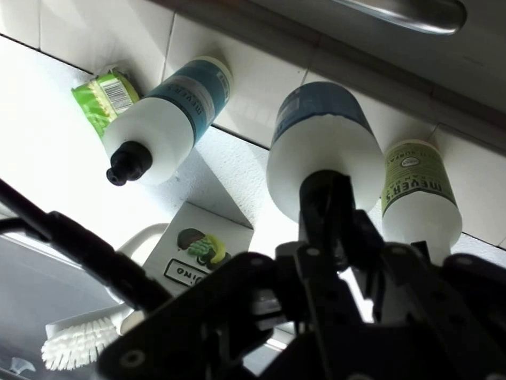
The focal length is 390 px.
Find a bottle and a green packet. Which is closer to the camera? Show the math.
Bottle: pixel (150, 138), depth ≈ 29.9 cm
Green packet: pixel (105, 97), depth ≈ 46.1 cm
Depths: 29.9 < 46.1
Closer: bottle
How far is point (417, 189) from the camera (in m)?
0.351
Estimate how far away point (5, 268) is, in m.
0.745
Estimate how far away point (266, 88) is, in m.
0.441
